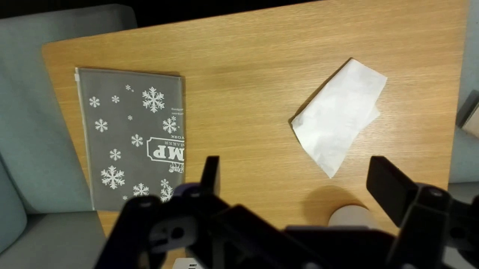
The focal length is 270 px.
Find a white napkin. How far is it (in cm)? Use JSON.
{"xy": [339, 112], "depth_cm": 44.8}
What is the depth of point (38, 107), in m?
0.728
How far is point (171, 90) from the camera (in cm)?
43.1
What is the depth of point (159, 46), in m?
0.424
